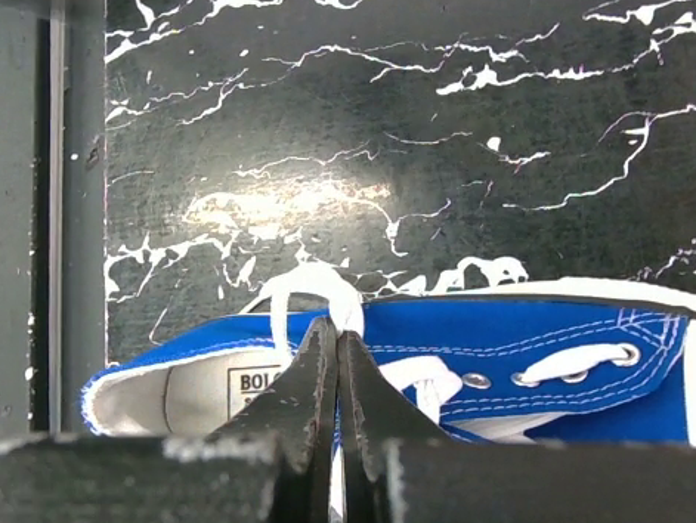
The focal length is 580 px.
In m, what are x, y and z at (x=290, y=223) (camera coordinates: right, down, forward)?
(-0.027, -0.018, 0.271)

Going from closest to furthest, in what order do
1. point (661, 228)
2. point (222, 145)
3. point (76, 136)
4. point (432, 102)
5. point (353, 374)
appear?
point (353, 374) < point (661, 228) < point (432, 102) < point (222, 145) < point (76, 136)

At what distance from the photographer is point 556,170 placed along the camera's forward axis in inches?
9.63

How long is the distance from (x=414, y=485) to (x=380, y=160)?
0.786ft

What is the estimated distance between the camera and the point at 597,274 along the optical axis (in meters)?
0.23

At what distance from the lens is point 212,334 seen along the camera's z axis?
0.22 m

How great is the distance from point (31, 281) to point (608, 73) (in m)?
0.30

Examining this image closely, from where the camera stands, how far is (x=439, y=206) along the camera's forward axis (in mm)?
255

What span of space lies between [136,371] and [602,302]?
165 mm

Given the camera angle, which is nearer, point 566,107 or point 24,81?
point 566,107

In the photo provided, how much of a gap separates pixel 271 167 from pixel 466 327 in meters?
0.12

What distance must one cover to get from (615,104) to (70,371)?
0.941 feet

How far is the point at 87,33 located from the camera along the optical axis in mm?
320

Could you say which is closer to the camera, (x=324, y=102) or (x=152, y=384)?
(x=152, y=384)

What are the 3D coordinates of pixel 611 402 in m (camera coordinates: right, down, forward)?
(0.084, 0.045, 0.184)

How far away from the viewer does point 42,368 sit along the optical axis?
0.29 meters

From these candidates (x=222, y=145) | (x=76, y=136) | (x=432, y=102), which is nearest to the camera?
(x=432, y=102)

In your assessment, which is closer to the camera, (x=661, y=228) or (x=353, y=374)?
(x=353, y=374)

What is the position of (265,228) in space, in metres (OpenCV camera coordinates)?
(-0.039, -0.016, 0.274)

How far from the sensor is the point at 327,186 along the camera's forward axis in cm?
26.9

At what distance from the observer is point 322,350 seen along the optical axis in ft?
0.40

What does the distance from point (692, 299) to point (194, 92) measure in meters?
0.24

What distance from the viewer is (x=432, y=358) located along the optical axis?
0.19 meters
